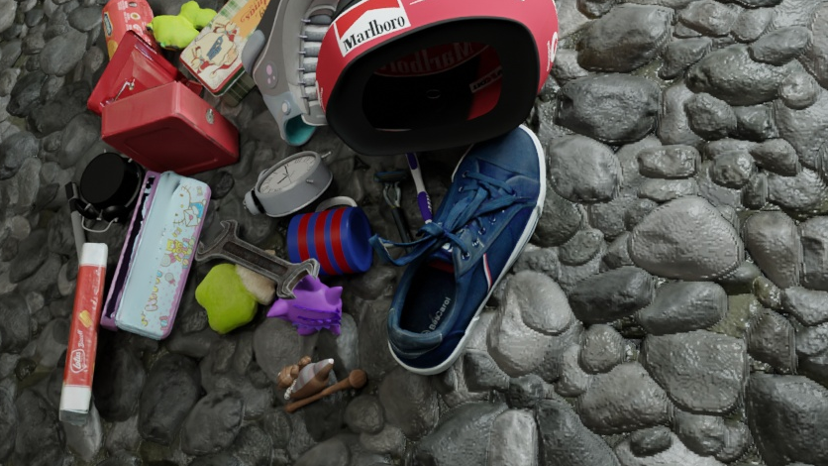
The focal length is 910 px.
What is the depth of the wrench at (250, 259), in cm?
105.8
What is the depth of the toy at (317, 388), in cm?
100.9
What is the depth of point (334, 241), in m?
1.021
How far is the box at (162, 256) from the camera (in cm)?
118.4
